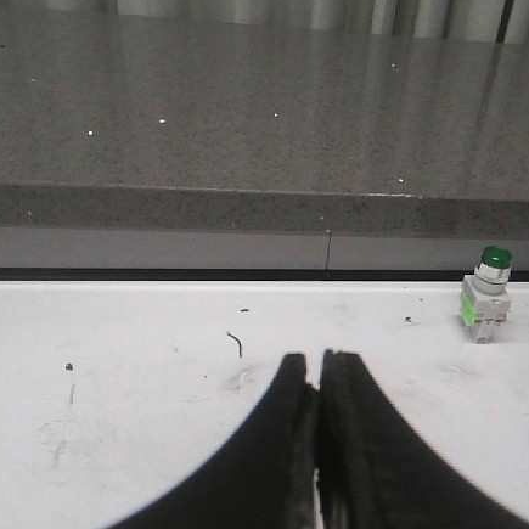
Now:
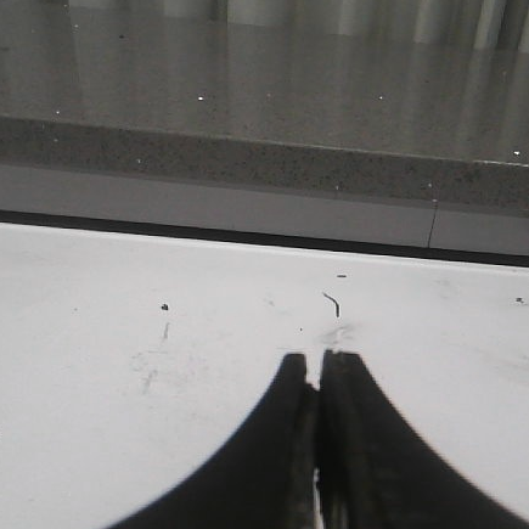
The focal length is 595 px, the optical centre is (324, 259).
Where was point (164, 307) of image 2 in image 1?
[69, 366]
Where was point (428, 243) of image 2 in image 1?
[326, 265]
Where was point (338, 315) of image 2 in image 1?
[241, 356]
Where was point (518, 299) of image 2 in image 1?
[407, 319]
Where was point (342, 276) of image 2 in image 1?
[245, 310]
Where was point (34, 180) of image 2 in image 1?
out of view
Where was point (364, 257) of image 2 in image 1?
[266, 285]
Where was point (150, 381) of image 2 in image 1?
[58, 454]
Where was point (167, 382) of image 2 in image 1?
[75, 453]
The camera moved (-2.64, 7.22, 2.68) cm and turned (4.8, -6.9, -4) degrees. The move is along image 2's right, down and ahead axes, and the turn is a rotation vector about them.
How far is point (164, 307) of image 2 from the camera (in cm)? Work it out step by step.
Same point in image 1: (69, 366)
Lens distortion: small
With the camera's turn undone = (69, 366) rotated by (-4.8, 6.9, 4) degrees = (138, 397)
Parallax in y = 397 − 307 = 90 px
Pixels from centre = 397 − 259 = 138 px
Depth = (focal length × move down − pixels from centre × move ahead) ÷ parallax = (595 × 7.22 − 138 × 2.68) ÷ 90 = (4295.9 − 369.84) ÷ 90 = 3926.06 ÷ 90 = 43.6 cm
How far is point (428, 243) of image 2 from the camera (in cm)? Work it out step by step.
Same point in image 1: (326, 265)
Lens distortion: small
With the camera's turn undone = (326, 265) rotated by (-4.8, 6.9, 4) degrees = (396, 318)
Parallax in y = 318 − 243 = 75 px
Pixels from centre = 318 − 259 = 59 px
Depth = (focal length × move down − pixels from centre × move ahead) ÷ parallax = (595 × 7.22 − 59 × 2.68) ÷ 75 = (4295.9 − 158.12) ÷ 75 = 4137.78 ÷ 75 = 55.2 cm
